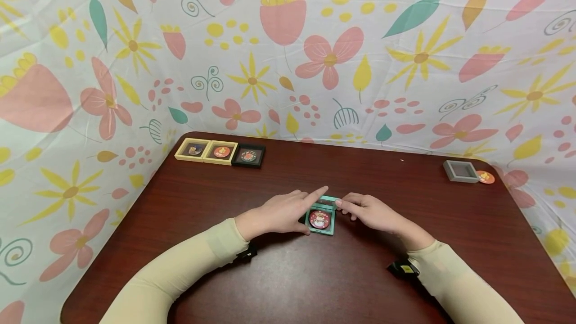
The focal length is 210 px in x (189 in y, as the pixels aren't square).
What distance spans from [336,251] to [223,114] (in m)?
0.529

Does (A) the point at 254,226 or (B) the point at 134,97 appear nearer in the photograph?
(A) the point at 254,226

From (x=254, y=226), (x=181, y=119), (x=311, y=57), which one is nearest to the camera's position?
(x=254, y=226)

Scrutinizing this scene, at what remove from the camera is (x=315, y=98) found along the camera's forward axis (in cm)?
56.1

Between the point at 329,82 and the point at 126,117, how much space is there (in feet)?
1.510

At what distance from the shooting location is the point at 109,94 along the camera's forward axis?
403mm

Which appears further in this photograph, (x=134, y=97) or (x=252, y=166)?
(x=252, y=166)

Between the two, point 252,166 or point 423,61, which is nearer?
point 423,61

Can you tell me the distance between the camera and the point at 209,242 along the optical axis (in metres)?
0.396

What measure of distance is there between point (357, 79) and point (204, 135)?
51.4 cm

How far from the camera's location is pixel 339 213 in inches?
21.45

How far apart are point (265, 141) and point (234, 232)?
41.0cm

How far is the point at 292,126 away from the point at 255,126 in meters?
0.119

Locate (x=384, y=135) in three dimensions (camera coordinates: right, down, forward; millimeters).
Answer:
(306, -87, 626)

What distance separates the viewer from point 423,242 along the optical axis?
40.3cm

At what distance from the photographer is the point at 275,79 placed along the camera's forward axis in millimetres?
525

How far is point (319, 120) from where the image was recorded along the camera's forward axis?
62.7 cm

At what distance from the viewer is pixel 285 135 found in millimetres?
705

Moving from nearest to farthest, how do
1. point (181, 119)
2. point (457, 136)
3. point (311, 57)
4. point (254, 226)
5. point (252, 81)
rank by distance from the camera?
point (254, 226), point (311, 57), point (252, 81), point (457, 136), point (181, 119)

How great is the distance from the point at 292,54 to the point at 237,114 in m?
0.266

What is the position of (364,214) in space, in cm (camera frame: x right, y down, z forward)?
(17.9, 12.2, 45.1)

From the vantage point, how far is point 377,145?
66.9 cm

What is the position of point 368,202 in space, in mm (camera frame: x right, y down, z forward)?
(192, 97, 462)
